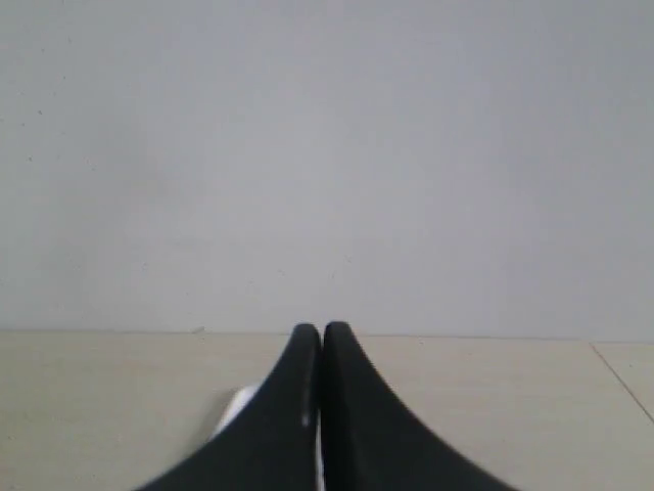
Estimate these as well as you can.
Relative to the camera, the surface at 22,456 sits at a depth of 559 millimeters.
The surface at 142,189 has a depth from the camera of 718 millimeters.
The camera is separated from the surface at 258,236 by 731 millimeters.
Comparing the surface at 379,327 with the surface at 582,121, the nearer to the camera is the surface at 582,121.
